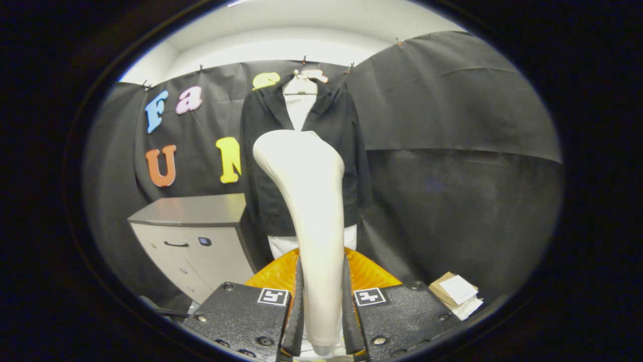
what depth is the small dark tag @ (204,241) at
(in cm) Roughly 41.7 cm from the viewpoint.
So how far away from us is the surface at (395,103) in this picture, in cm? That's 64.9 cm.
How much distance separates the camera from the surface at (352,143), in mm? Close to 525 mm.
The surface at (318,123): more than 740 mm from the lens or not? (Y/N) N
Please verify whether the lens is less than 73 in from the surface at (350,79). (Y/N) Y
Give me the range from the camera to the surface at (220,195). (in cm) Roughly 81.8 cm.
